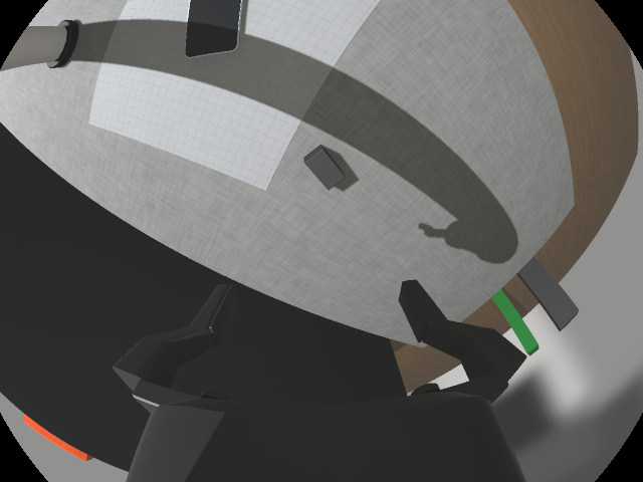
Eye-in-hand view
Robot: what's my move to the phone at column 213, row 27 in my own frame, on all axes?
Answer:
4.9 inches left, 8.8 inches up and 7.4 inches forward
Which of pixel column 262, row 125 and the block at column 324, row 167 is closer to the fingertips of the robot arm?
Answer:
The block at column 324, row 167
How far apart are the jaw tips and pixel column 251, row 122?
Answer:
10.2 inches
